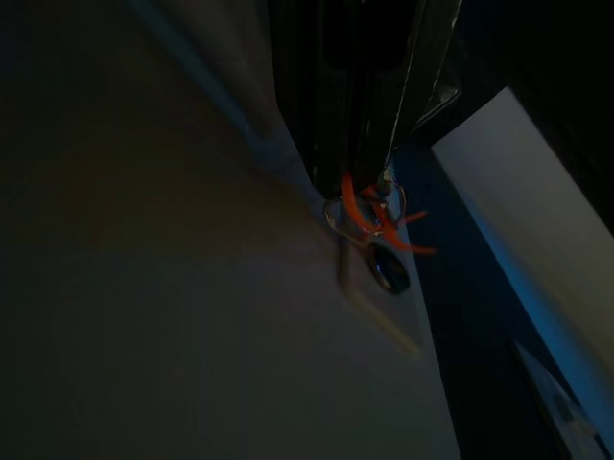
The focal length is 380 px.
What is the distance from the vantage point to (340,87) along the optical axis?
2.58 inches

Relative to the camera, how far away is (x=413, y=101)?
69 millimetres

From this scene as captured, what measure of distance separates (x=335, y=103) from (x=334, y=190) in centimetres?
2.4

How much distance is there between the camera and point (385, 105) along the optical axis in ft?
0.22

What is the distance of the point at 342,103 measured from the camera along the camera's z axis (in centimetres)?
6.8

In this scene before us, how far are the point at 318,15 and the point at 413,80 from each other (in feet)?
0.07

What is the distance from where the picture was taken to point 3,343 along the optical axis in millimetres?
68

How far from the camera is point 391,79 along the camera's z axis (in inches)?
2.52

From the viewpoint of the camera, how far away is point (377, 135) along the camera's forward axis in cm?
7.3

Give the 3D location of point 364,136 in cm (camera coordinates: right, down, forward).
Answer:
(1.1, -2.0, 7.4)

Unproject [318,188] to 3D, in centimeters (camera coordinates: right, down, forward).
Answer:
(0.3, -1.1, 8.8)

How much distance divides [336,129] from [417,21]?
23 mm

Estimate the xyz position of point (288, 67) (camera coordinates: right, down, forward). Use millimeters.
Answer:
(-3, -29, 66)

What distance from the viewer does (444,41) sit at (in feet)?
0.20

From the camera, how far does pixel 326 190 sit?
0.290 ft
